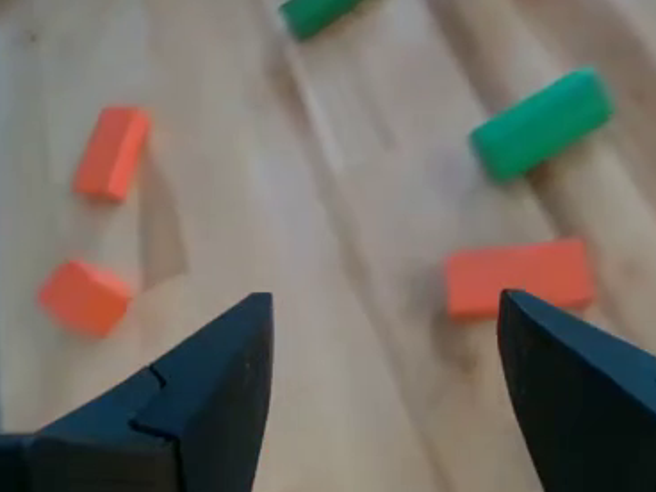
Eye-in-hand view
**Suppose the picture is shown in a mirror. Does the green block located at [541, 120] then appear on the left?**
yes

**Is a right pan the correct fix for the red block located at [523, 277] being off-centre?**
yes

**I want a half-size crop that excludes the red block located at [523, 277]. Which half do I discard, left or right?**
right

